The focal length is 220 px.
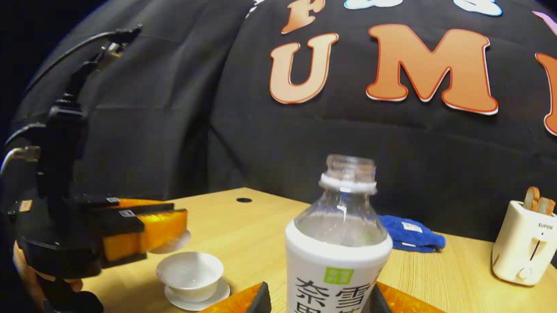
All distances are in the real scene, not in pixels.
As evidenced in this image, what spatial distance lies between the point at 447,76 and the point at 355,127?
0.33m

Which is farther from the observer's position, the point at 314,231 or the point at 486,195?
the point at 486,195

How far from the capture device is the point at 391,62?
521 mm

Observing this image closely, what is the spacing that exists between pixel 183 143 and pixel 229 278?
0.80 m

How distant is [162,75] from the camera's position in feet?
3.26

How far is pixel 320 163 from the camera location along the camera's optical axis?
26.62 inches

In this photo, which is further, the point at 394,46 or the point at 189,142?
the point at 189,142

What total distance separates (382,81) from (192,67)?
0.88 metres

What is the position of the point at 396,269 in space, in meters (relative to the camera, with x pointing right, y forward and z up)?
(0.224, 0.316, -0.243)

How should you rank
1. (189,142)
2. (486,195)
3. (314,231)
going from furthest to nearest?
(189,142), (486,195), (314,231)

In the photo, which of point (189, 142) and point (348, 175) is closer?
point (348, 175)

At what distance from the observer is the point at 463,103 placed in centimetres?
38.8

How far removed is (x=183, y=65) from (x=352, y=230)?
3.817ft

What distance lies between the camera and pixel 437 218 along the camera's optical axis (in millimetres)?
451

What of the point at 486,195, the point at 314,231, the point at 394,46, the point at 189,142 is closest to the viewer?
the point at 314,231

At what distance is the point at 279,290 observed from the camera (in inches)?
10.75

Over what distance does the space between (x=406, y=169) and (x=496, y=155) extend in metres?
0.27

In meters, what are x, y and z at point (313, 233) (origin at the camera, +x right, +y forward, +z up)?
(0.015, 0.091, -0.040)

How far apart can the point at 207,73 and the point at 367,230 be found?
1.10 metres

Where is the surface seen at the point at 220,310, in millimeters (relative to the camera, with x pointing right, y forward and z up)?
(-41, 95, -100)

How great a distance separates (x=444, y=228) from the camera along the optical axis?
0.44 metres

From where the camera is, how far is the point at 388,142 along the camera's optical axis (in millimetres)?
541

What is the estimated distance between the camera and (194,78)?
3.143ft
